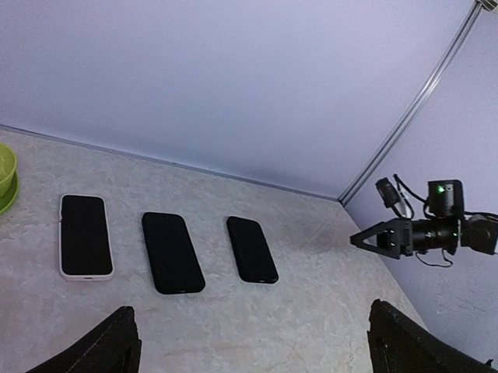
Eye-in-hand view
Along the gripper's pointing direction, would the phone located at (175, 268) lie beyond a 50 cm advance? Write 1 for yes and 0 for no. -> 0
